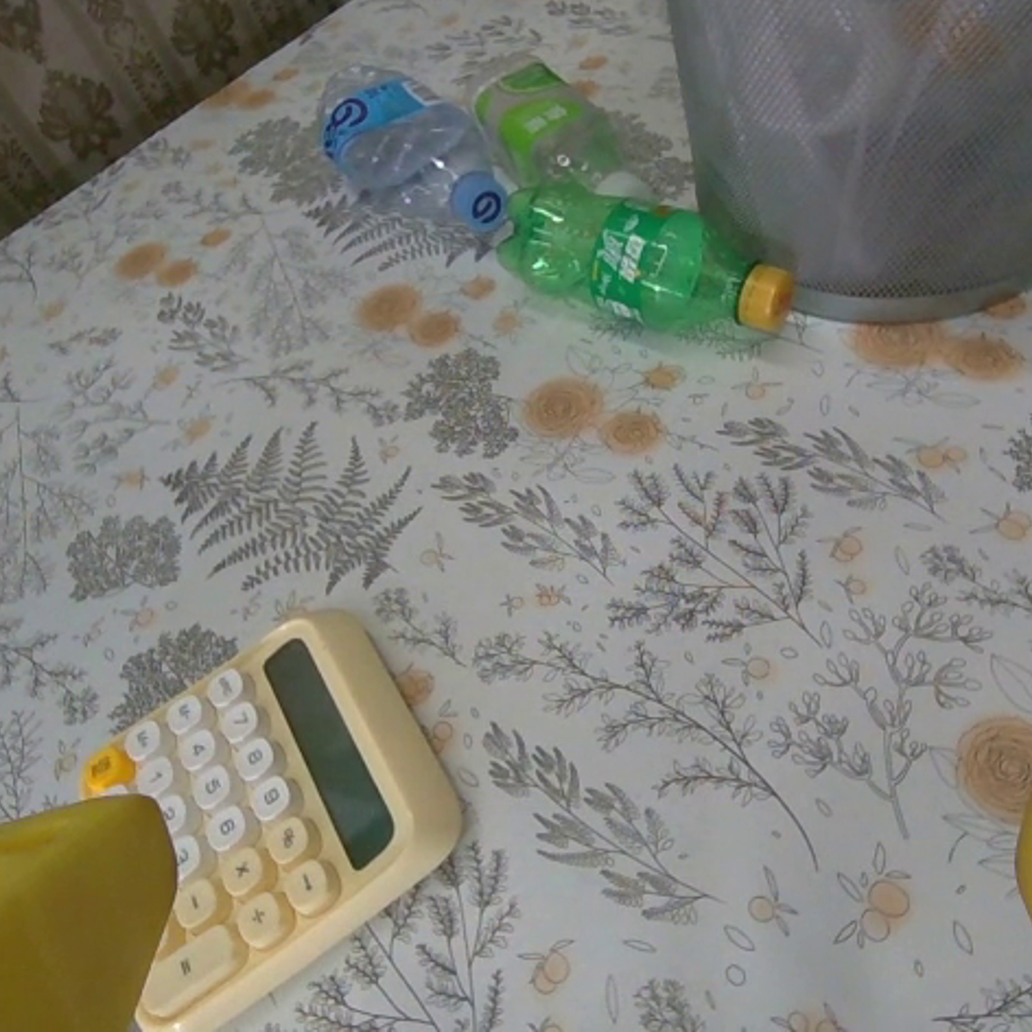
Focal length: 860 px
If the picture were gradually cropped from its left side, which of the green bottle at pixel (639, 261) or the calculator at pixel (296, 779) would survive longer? the green bottle
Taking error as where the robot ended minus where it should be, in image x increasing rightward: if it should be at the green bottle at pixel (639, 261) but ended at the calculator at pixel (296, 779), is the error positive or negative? negative
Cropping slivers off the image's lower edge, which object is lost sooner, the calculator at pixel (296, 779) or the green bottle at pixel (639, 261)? the calculator
